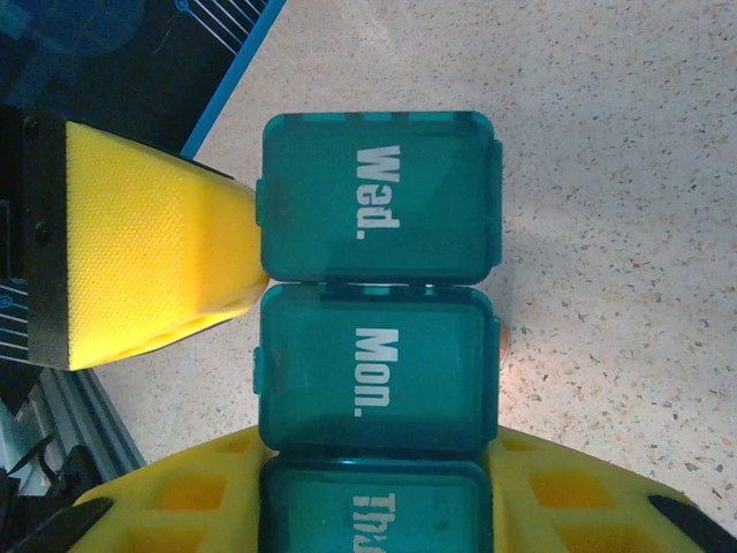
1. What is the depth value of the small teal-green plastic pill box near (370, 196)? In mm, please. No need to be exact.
74 mm
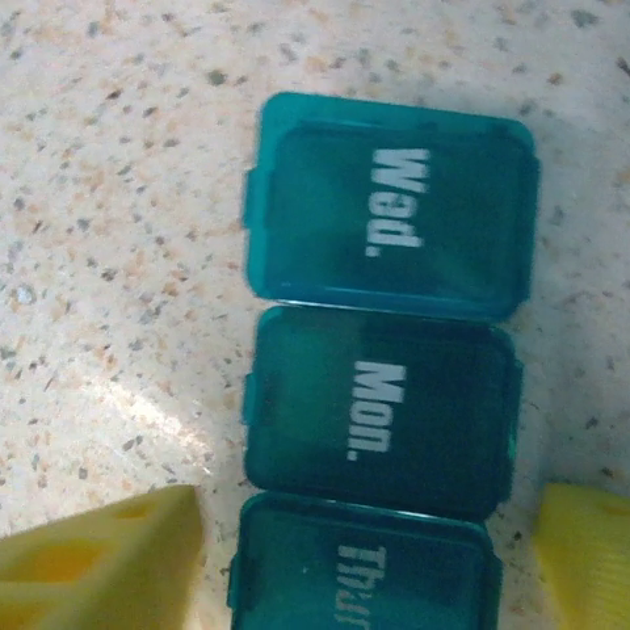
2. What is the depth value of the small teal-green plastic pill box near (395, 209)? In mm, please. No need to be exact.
79 mm
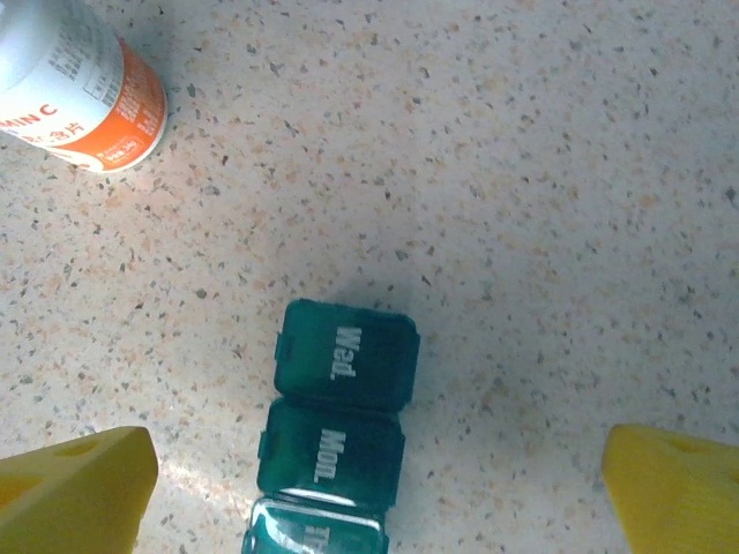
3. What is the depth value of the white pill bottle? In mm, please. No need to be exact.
123 mm
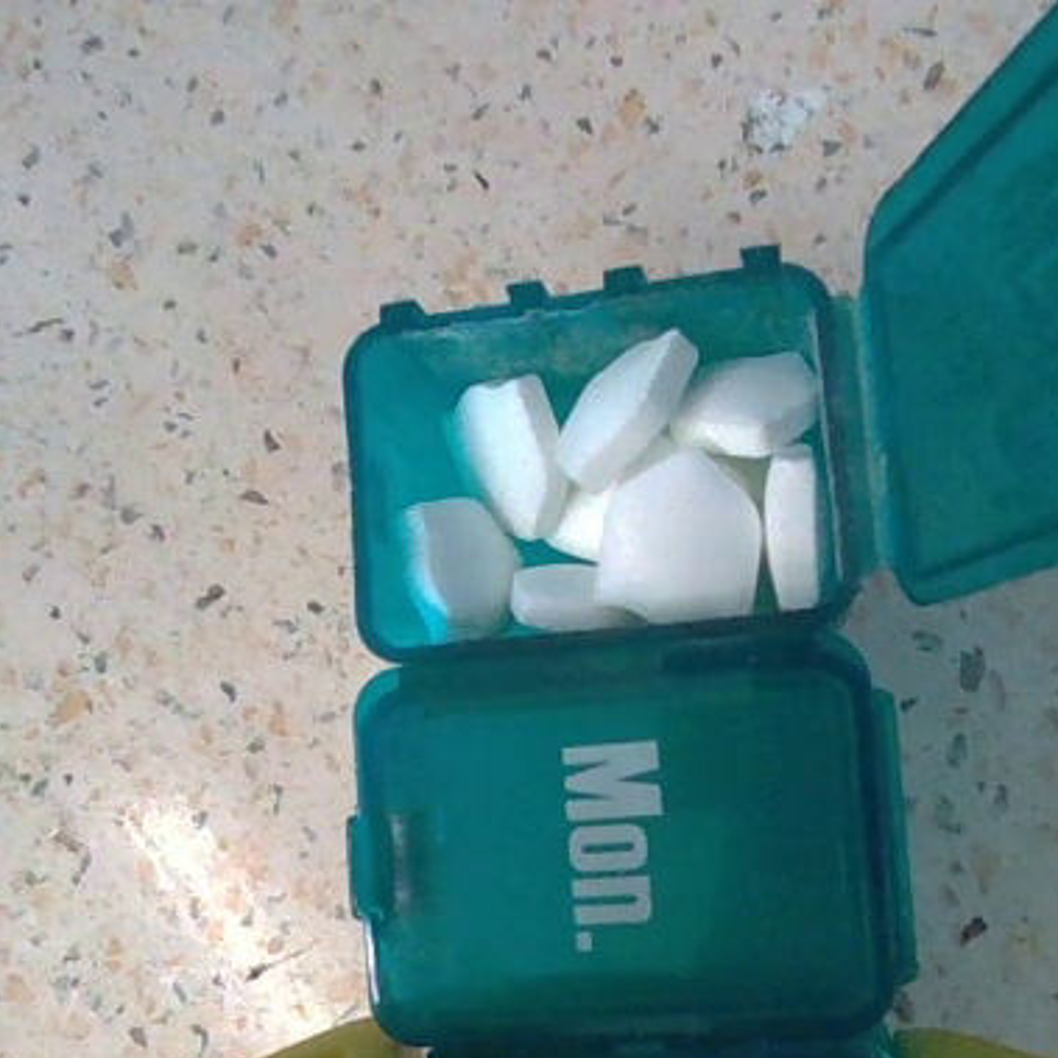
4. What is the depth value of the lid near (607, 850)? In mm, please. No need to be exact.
79 mm
